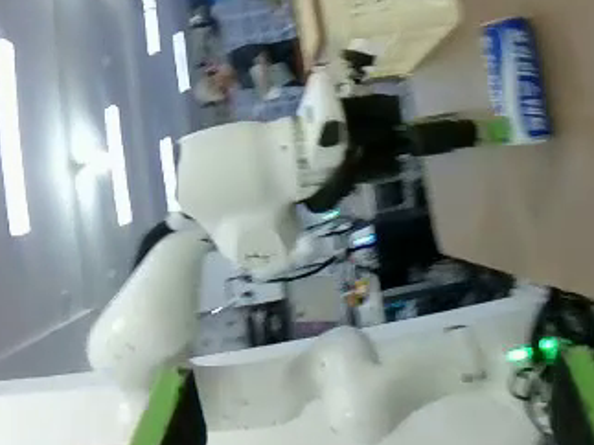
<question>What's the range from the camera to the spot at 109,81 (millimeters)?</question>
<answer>It's about 5986 mm away.</answer>
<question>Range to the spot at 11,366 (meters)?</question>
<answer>3.317 m or so.</answer>
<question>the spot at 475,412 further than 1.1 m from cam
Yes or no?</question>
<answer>Yes.</answer>
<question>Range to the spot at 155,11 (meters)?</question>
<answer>7.166 m from the camera.</answer>
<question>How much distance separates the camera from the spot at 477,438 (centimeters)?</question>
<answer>Maybe 213.4 cm.</answer>
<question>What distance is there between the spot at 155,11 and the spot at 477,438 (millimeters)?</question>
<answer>Roughly 6330 mm.</answer>
